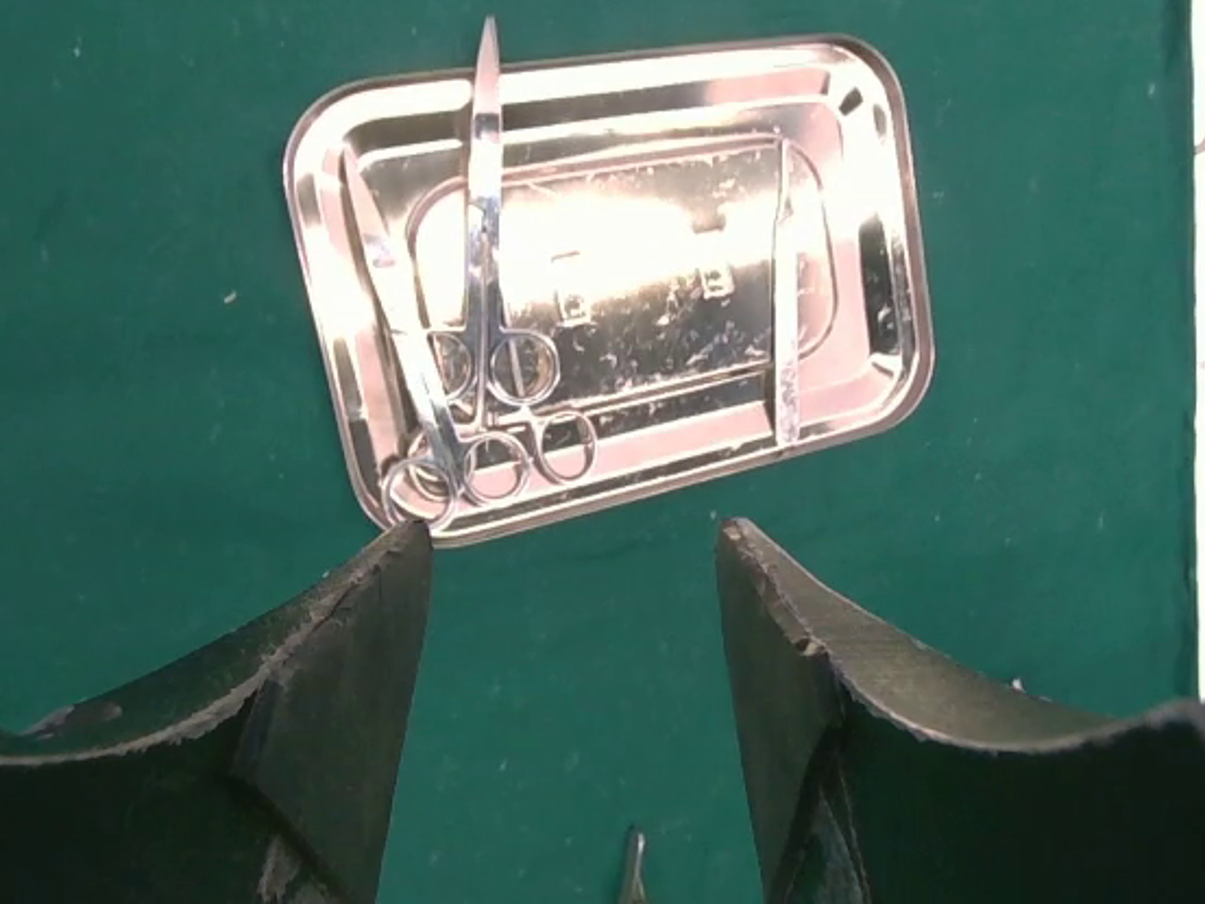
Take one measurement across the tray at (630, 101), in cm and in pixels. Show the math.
True span ≈ 17.0 cm
Opposite edges: (573, 59), (672, 488)
Span in the image = √((672 − 573)² + (488 − 59)²) = 440 px
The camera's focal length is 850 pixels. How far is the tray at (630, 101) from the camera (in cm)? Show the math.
Depth = focal length × true span ÷ span in the image = 850 × 17.0 ÷ 440 = 32.8 cm
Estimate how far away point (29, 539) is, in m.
0.27
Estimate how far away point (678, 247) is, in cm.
33.7
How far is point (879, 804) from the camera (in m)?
0.06
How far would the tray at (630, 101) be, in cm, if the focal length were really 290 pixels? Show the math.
Depth = focal length × true span ÷ span in the image = 290 × 17.0 ÷ 440 = 11.2 cm
